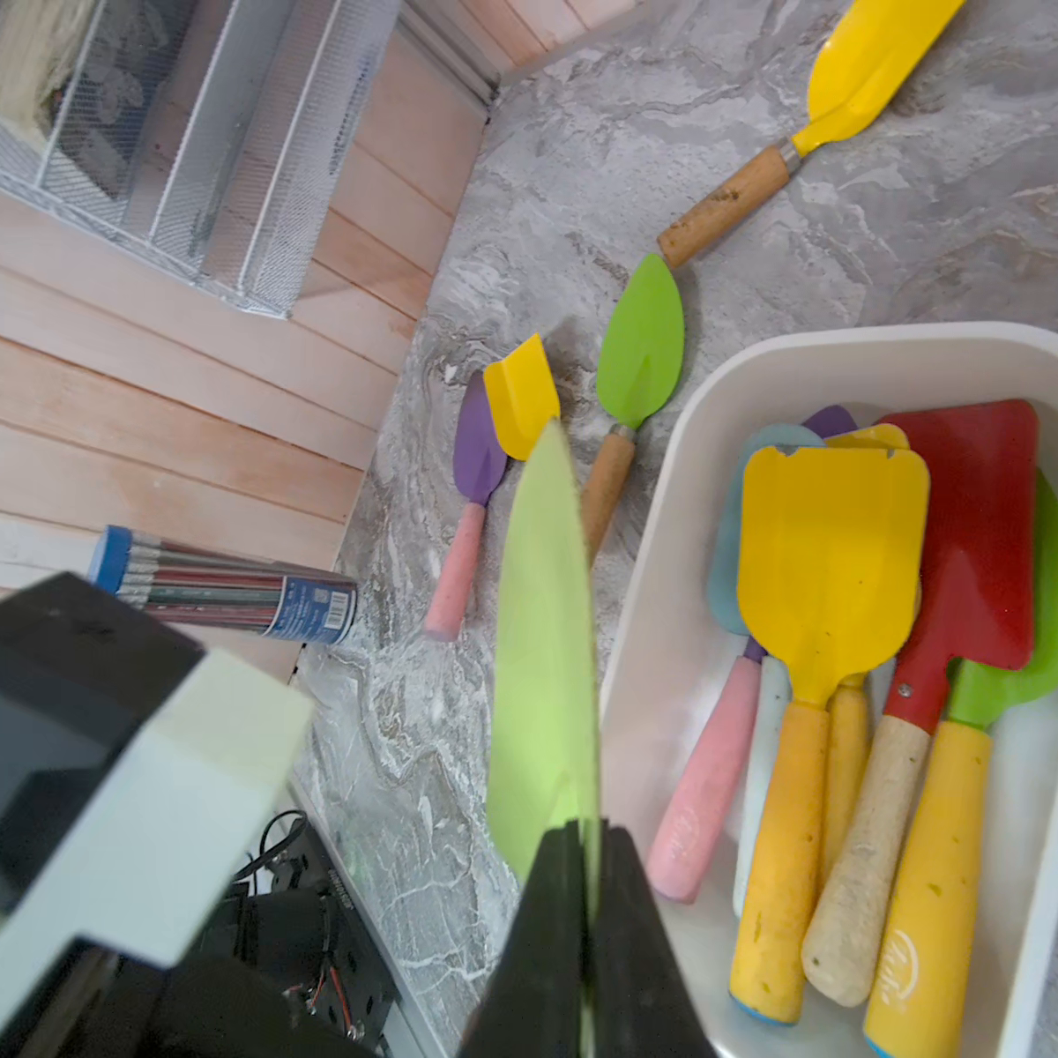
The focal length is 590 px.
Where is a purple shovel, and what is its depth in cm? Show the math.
Pixel: (480, 460)
Edge pixels: (449, 640), (488, 402)
Apparent size = √((488 - 449)² + (640 - 402)²) = 241 px
Real size ≈ 18.2 cm
Depth = focal length × real size / apparent size = 590 × 18.2 / 241 = 44.6 cm
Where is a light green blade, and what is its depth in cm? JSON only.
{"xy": [639, 365], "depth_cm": 38.9}
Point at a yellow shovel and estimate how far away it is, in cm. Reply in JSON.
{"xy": [833, 504], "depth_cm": 23.9}
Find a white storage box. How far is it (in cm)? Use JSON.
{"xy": [886, 368], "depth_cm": 23.4}
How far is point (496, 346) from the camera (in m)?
0.527
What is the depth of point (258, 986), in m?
0.127
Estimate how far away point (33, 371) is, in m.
0.517
